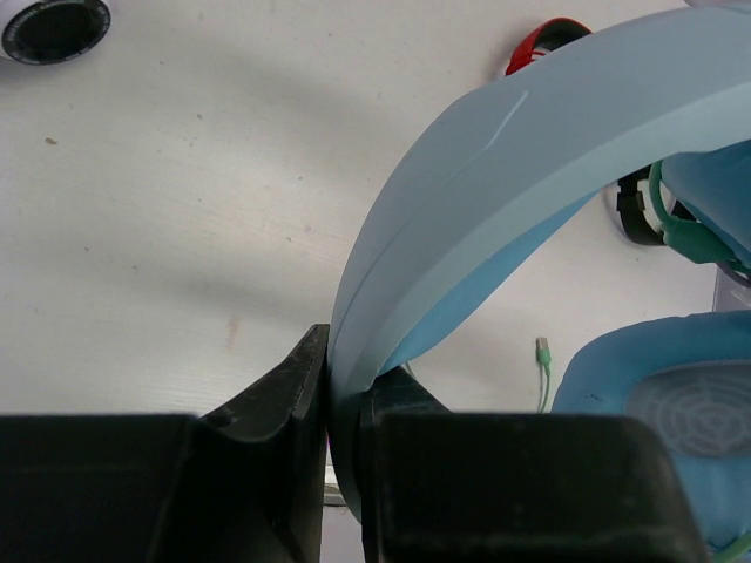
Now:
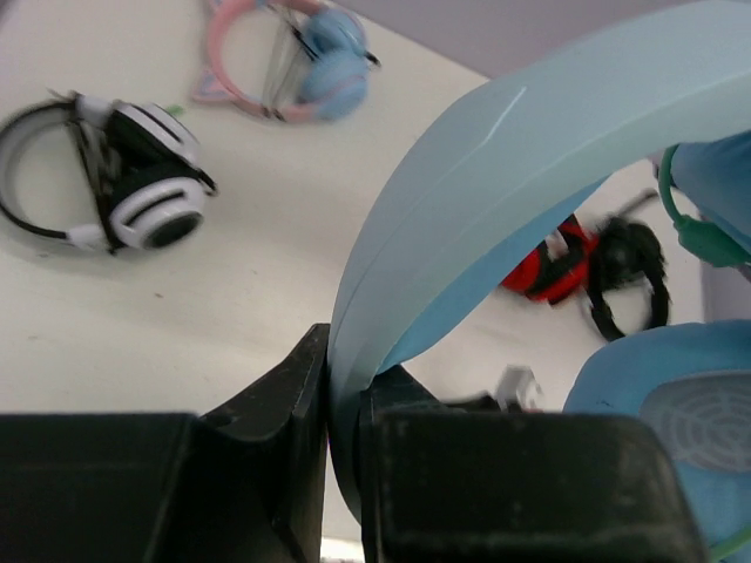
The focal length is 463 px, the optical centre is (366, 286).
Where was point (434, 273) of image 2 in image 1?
moved
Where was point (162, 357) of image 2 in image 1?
[65, 234]
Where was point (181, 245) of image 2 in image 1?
[83, 65]
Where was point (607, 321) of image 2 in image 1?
[635, 215]
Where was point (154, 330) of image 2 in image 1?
[48, 194]
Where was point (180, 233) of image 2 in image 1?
[75, 40]
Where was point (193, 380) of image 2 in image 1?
[114, 269]
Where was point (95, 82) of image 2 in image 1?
out of view
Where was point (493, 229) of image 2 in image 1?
moved
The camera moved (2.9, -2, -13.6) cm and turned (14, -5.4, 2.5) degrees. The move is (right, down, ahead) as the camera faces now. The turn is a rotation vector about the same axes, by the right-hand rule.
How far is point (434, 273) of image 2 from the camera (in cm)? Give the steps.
Match in image 1: it moved, so can't triangulate
Depth: about 8.0 cm
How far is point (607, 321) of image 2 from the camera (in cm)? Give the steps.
Match in image 1: (635, 215)
Lens distortion: small
Corrected for the turn = (635, 215) rotated by (-14, 5.4, -2.5) degrees = (692, 315)
Parallax in x = 692 - 607 = 85 px
Pixels from centre = 692 - 366 = 326 px
Depth = (focal length * move right - pixels from centre * move ahead) / parallax = (463 * 2.9 - 326 * (-13.6)) / 85 = (1342.7 - (-4433.6)) / 85 = 5776.3 / 85 = 68.0 cm
